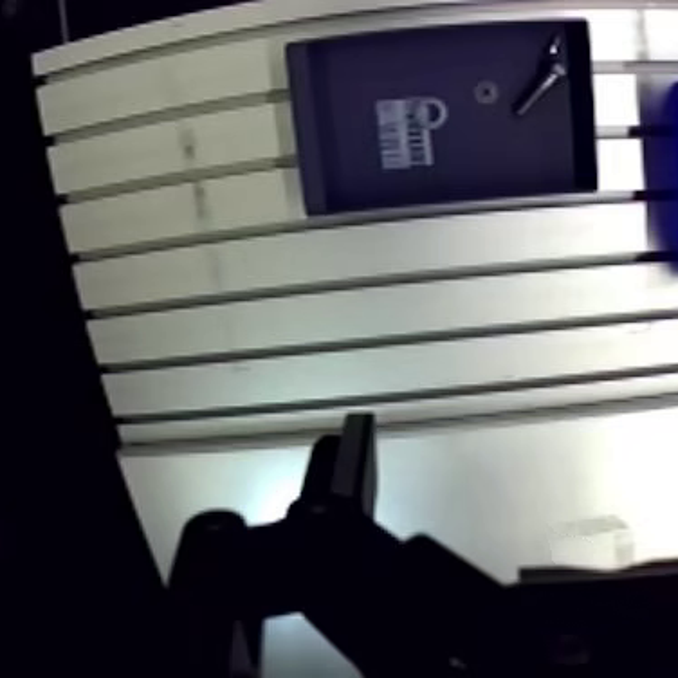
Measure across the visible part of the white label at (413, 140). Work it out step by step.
Real span ≈ 5.0 cm
Opposite edges: (410, 98), (416, 167)
Apparent span = √((416 - 410)² + (167 - 98)²) = 69 px
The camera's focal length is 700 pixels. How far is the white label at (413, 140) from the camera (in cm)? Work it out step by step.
Depth = focal length · real span / apparent span = 700 · 5.0 / 69 = 50.7 cm
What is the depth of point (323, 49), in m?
0.454
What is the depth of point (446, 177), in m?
0.493
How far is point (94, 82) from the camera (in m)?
0.460
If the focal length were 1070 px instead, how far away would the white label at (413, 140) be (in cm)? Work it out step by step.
Depth = focal length · real span / apparent span = 1070 · 5.0 / 69 = 77.5 cm
